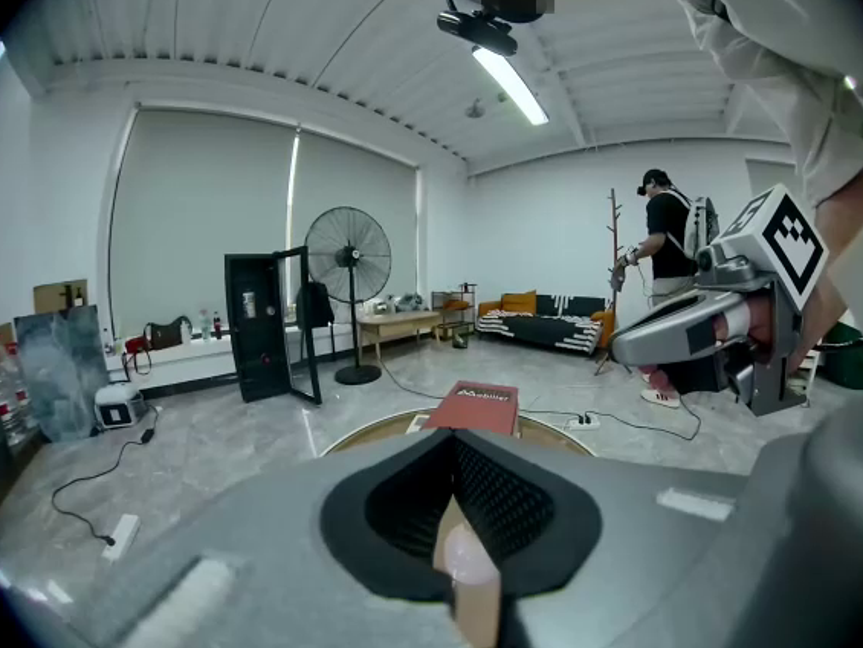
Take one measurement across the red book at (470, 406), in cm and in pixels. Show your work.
Physical size ≈ 17.0 cm
Opposite edges: (440, 405), (516, 410)
Size in the image = √((516 − 440)² + (410 − 405)²) = 76 px
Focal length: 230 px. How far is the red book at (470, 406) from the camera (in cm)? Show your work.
Depth = focal length × physical size ÷ size in the image = 230 × 17.0 ÷ 76 = 51.4 cm
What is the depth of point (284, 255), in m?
1.33
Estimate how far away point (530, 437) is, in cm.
53.9
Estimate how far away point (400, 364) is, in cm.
226.4
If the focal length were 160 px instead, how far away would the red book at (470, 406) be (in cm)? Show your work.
Depth = focal length × physical size ÷ size in the image = 160 × 17.0 ÷ 76 = 35.8 cm
